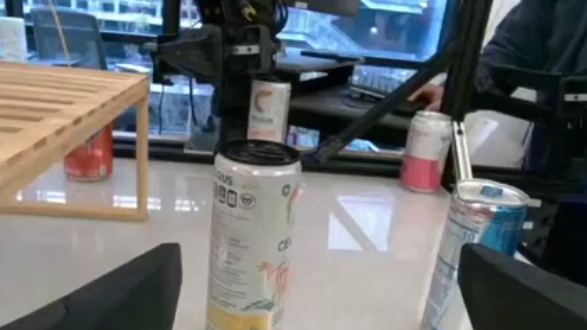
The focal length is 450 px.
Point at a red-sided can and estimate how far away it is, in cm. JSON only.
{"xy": [429, 142], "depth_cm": 70.1}
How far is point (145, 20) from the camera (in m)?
3.073
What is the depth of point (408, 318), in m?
0.401
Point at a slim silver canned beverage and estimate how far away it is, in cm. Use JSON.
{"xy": [255, 163], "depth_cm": 27.5}
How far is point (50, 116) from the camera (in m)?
0.271
